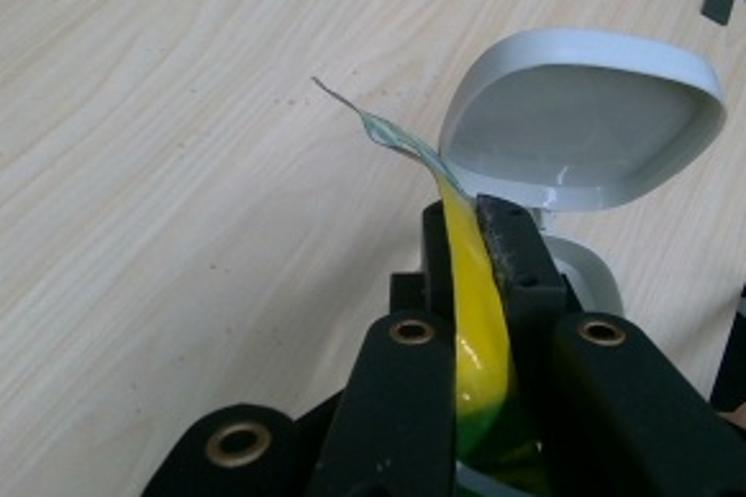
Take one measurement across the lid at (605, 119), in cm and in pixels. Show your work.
Physical size ≈ 7.5 cm
Opposite edges: (447, 119), (724, 119)
Size in pixels = 724 - 447 = 277 px
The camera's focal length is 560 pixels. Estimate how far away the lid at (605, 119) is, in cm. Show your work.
Depth = focal length × physical size / size in pixels = 560 × 7.5 / 277 = 15.2 cm
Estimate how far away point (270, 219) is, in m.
0.286
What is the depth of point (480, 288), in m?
0.087
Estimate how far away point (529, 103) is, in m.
0.155
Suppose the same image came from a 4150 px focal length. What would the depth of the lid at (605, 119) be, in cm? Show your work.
Depth = focal length × physical size / size in pixels = 4150 × 7.5 / 277 = 112.4 cm
